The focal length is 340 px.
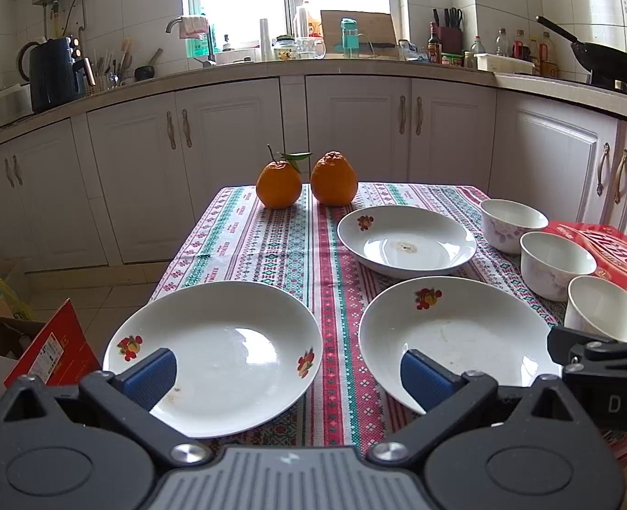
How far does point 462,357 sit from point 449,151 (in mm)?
1144

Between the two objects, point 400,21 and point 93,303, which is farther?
point 400,21

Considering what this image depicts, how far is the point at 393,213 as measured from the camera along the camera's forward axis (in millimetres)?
499

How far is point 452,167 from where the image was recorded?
1.258 meters

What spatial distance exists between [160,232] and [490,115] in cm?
140.4

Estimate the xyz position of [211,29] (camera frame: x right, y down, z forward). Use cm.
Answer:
(-44.8, -105.5, 129.6)

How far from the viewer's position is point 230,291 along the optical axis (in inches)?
13.00

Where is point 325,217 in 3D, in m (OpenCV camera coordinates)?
(0.020, -0.060, 0.550)

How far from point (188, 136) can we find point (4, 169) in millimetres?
929

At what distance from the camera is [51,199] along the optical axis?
1153 millimetres

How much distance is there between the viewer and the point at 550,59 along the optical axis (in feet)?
3.762

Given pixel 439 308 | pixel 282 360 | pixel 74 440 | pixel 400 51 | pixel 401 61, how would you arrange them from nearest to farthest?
pixel 74 440
pixel 282 360
pixel 439 308
pixel 401 61
pixel 400 51

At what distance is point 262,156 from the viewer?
1.194m

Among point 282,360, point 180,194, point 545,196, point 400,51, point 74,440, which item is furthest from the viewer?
point 400,51

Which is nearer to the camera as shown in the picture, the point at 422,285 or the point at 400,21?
the point at 422,285

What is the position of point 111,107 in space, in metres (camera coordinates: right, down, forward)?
(-0.728, -0.553, 1.022)

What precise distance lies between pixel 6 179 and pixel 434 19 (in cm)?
215.7

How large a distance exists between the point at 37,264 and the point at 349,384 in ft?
5.662

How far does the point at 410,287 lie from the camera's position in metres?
0.326

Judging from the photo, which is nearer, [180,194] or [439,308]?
[439,308]

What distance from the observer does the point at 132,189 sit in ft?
3.902

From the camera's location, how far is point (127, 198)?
3.952ft

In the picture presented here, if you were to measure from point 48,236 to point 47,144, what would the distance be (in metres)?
0.440
